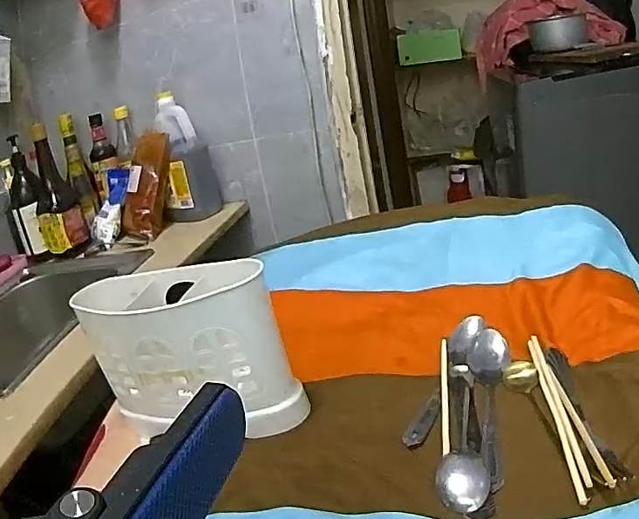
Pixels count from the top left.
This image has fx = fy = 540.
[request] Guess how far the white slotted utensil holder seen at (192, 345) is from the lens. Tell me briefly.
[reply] Measured from the camera, the white slotted utensil holder seen at (192, 345) is 396 millimeters away.
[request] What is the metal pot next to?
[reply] A pinkish-red cloth.
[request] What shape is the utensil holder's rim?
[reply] The rim is a long oval.
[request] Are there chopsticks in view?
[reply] Yes, there are.
